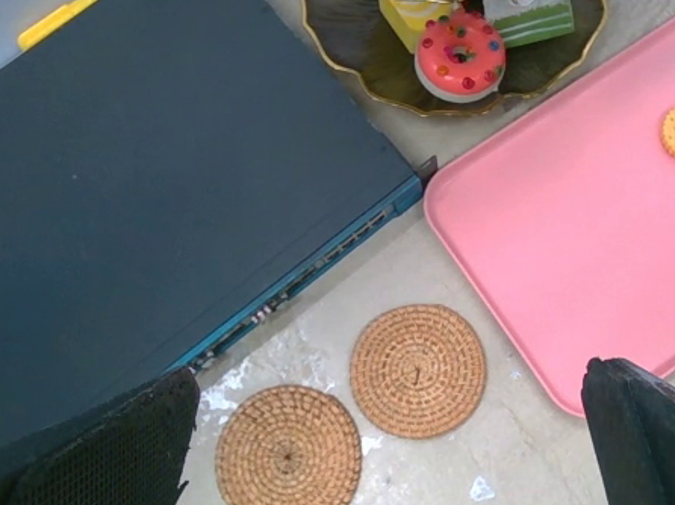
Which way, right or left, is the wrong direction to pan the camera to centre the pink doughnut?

Left.

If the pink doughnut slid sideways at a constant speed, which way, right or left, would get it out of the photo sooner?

Right.

